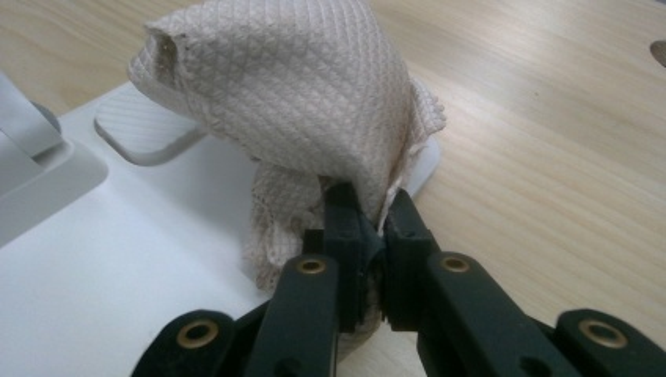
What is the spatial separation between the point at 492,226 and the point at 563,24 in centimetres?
19.7

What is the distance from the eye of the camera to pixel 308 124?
0.08 meters

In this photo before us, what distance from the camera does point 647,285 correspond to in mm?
136

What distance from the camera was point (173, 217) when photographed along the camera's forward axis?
0.12 metres

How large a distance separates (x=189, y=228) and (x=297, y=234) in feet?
0.14

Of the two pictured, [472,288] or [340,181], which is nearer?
[472,288]

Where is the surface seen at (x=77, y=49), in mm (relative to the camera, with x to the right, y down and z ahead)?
(-137, -75, 182)

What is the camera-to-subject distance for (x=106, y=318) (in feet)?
0.32

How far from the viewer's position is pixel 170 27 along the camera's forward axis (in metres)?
0.07

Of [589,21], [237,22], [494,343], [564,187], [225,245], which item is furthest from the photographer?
[589,21]

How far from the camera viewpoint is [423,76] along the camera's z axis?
19.7 centimetres

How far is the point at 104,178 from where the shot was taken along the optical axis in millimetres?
119

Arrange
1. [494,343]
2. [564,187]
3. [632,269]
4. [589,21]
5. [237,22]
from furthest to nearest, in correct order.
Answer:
[589,21] > [564,187] > [632,269] > [237,22] > [494,343]

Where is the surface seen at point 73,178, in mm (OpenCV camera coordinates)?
(-84, -3, 110)

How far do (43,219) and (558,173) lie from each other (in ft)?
0.69

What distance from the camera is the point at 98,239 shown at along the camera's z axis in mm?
109

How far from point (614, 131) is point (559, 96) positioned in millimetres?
34

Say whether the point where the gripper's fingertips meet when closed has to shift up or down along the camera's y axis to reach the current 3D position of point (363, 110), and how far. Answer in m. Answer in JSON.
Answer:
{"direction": "up", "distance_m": 0.026}

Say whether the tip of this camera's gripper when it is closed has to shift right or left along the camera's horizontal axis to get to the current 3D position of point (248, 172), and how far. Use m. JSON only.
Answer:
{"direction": "left", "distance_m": 0.037}

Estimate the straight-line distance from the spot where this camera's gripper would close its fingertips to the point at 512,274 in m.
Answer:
0.07

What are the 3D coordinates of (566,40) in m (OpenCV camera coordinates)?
(0.162, -0.103, 0.235)

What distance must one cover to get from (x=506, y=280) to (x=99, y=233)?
146mm

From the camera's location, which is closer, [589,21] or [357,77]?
[357,77]

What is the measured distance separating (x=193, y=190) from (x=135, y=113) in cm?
4.1

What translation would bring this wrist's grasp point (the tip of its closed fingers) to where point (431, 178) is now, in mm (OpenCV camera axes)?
(36, -11, 44)

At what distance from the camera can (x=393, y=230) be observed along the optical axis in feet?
0.26

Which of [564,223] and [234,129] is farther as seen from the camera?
[564,223]
